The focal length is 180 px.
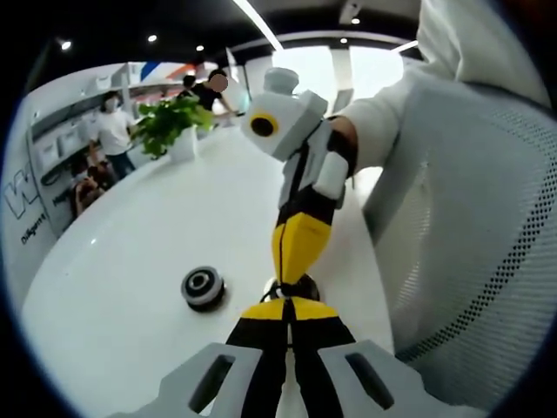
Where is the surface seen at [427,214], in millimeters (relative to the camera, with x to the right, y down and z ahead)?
(139, 1, 140)

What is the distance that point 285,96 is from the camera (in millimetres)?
140

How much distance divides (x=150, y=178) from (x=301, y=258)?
746mm

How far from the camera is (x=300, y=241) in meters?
0.120

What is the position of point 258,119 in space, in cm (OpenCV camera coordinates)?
(-2.5, -8.8, 15.6)

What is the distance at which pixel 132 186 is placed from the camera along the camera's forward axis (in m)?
0.563

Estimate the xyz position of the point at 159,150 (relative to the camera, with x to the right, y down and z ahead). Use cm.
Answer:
(-50.1, -25.5, 58.7)

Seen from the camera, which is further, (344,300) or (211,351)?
(344,300)

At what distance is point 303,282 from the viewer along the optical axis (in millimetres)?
135

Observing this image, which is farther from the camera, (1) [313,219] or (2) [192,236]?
(2) [192,236]

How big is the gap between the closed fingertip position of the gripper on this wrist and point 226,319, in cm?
6.3

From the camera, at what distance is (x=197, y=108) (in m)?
0.592

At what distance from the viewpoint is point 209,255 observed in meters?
0.200

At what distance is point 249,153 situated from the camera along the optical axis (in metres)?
0.543

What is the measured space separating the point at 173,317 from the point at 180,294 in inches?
1.08

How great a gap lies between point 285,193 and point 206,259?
0.117 metres

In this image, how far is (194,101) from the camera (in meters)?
0.578

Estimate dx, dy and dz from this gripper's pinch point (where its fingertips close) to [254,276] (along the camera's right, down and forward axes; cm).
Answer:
(-3.2, 0.2, 5.3)

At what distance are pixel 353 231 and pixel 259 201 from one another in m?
0.149

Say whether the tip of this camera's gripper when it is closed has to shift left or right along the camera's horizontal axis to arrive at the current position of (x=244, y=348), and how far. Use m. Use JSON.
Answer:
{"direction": "left", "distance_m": 0.019}

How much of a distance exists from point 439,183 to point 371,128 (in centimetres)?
9.3

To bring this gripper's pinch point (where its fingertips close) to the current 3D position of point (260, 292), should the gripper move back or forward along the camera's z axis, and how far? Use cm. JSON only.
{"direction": "forward", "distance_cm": 3.8}

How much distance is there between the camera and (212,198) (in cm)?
32.4

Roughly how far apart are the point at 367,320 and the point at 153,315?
199 millimetres

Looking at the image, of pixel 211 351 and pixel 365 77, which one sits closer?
pixel 211 351

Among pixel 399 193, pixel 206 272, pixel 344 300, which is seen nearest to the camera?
pixel 344 300

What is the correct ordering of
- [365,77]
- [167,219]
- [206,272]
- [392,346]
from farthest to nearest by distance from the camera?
[365,77], [167,219], [206,272], [392,346]
